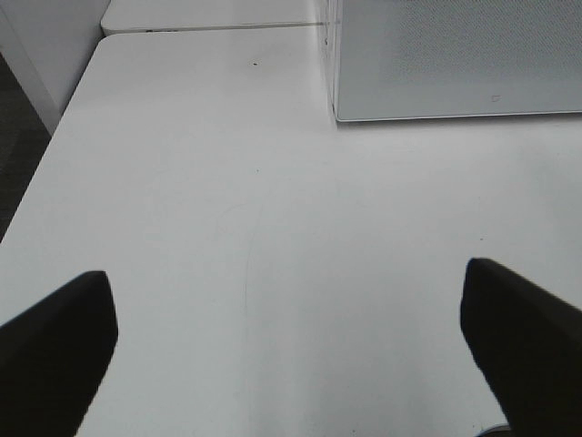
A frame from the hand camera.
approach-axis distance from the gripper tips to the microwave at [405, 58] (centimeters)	39
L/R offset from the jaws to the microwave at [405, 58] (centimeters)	right by 13
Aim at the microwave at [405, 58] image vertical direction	up
